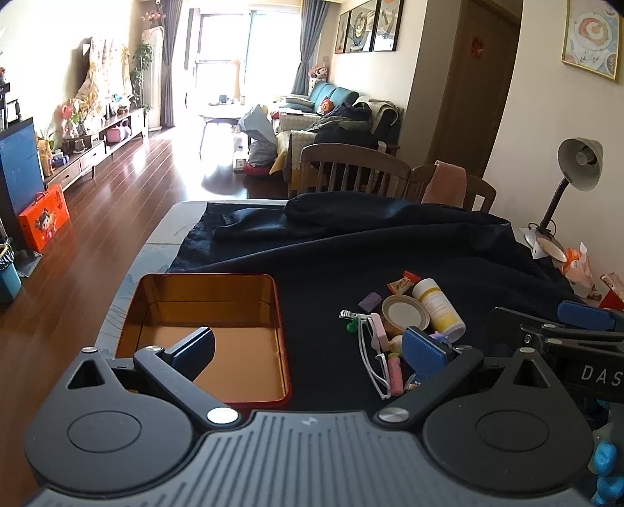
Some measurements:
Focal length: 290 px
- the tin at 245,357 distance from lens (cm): 35
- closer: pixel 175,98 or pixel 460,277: pixel 460,277
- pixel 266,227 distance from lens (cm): 56
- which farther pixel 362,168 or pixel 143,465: pixel 362,168
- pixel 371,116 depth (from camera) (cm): 201
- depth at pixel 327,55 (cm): 384
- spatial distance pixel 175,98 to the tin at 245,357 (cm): 470
